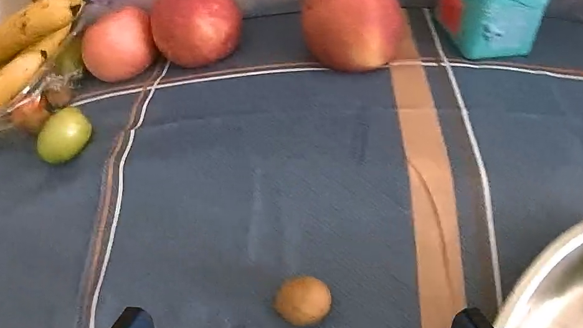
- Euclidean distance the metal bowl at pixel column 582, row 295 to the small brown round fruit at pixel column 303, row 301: 158mm
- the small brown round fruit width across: 27mm
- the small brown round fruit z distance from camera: 176mm
